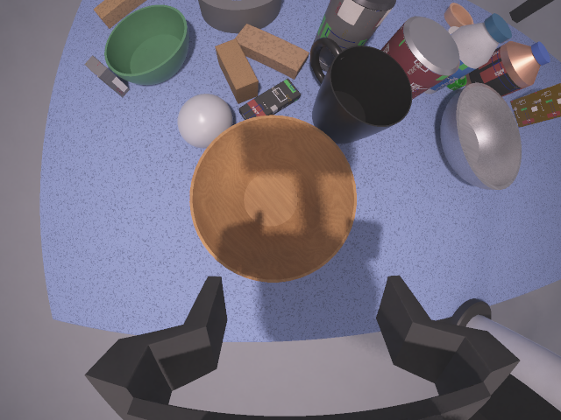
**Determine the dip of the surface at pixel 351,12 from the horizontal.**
90 degrees

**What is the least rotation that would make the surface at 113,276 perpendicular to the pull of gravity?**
0 degrees

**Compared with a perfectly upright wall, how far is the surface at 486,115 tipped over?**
28 degrees

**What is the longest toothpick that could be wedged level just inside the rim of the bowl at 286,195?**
144 mm

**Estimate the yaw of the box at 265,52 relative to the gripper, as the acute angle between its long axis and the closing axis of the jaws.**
27 degrees

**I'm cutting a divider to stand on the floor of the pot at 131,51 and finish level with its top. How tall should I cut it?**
47 mm

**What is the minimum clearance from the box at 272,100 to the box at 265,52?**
9 mm

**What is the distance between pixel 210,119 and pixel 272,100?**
78 mm

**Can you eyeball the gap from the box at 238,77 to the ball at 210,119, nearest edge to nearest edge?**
14 mm

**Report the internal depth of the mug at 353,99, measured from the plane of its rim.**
92 mm

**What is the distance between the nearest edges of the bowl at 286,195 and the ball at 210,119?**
13 mm

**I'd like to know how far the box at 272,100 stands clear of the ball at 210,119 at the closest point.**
12 mm

